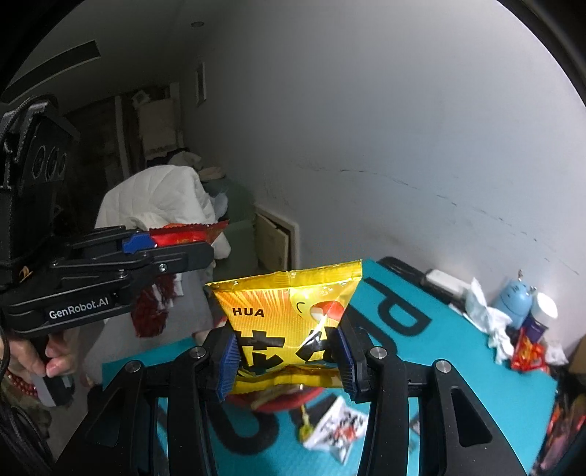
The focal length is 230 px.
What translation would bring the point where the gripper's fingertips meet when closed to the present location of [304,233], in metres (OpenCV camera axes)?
(0.063, -0.105, 0.790)

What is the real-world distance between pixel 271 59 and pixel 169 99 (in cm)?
232.5

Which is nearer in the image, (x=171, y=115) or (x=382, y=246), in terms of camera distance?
(x=382, y=246)

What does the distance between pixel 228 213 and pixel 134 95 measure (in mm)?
2708

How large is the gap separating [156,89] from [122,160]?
1152 mm

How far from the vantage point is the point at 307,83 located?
24.11 inches

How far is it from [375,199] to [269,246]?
0.67 metres

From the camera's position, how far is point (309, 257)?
93.7 centimetres

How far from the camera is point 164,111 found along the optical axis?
2148 mm

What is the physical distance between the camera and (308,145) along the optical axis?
28.41 inches

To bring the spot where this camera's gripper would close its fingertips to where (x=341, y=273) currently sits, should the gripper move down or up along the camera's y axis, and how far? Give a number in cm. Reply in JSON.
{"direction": "up", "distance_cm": 2.6}

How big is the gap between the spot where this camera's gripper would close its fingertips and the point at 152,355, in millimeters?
308

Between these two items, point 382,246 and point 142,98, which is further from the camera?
point 142,98

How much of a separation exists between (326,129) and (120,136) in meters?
3.27

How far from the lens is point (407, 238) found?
1.713 ft

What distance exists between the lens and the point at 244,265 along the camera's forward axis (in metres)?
1.19

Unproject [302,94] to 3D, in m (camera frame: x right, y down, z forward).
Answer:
(0.050, -0.546, 0.653)

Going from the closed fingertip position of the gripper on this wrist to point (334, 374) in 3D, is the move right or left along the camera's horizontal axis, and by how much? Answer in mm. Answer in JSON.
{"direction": "right", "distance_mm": 22}

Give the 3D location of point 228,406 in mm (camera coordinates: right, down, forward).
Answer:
(-80, 209, 241)

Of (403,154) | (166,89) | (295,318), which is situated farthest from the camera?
(166,89)

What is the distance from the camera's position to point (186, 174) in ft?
2.03

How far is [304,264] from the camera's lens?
0.99 m

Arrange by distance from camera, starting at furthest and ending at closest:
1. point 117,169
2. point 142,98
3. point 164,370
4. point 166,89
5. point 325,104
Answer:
1. point 117,169
2. point 166,89
3. point 142,98
4. point 325,104
5. point 164,370

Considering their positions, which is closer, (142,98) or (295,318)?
(295,318)

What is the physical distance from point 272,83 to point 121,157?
295.3 centimetres

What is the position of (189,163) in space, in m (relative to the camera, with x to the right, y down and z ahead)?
(-0.977, -0.863, 1.958)

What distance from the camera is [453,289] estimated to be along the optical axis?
1.252 ft
